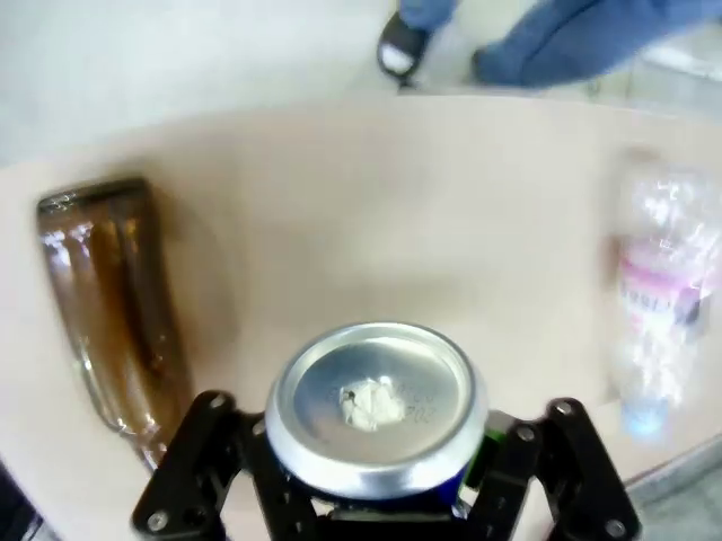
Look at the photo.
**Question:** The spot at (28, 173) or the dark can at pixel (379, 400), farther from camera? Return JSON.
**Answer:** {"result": "spot at (28, 173)"}

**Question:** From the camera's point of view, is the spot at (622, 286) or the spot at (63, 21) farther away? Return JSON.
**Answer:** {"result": "spot at (63, 21)"}

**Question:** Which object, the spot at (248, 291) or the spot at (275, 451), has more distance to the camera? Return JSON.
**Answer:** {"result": "spot at (248, 291)"}

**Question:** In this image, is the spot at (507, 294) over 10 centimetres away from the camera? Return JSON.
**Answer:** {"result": true}

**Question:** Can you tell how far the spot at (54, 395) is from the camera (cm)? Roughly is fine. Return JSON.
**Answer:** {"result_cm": 21}

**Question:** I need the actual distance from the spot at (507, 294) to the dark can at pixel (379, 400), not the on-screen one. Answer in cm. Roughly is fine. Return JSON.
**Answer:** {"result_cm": 12}

